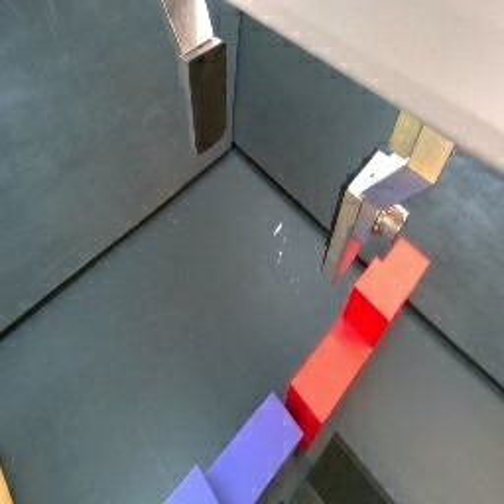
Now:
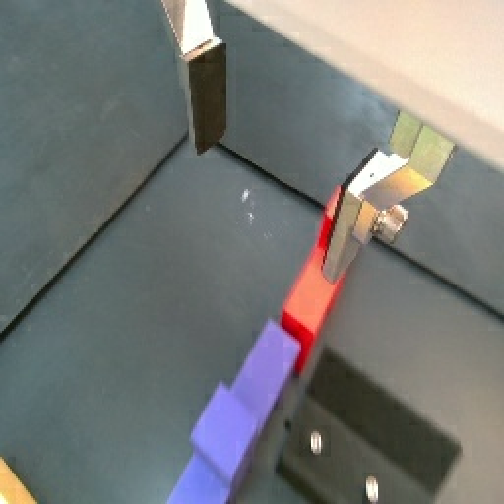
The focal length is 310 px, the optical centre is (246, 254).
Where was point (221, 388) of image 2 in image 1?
[197, 469]
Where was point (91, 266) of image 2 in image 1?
[111, 271]
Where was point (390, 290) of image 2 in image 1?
[427, 381]
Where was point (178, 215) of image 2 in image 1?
[204, 236]
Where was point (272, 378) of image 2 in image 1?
[264, 465]
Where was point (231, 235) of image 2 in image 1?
[256, 271]
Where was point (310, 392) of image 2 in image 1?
[310, 479]
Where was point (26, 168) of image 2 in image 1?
[62, 163]
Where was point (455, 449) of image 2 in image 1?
out of view
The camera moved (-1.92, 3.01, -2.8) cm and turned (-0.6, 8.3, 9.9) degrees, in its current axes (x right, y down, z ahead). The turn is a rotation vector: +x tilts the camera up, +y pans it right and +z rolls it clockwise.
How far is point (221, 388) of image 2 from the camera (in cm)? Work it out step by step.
Match in image 1: (197, 469)
Lens distortion: small, but non-square pixels can throw off triangulation
Depth ≈ 19.3 cm
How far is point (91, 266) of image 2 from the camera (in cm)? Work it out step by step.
Match in image 1: (111, 271)
Lens distortion: small
Without the rotation = (111, 271) rotated by (0.6, -8.3, -9.9) degrees = (59, 298)
Parallax in x = 59 − 91 = -32 px
Pixels from centre = 59 − 246 = -187 px
Depth = (focal length × move right − pixels from centre × move ahead) ÷ parallax = (310 × (-1.92) − (-187) × (-2.8)) ÷ (-32) = (-595.2 − 523.6) ÷ (-32) = -1118.8 ÷ (-32) = 35.0 cm
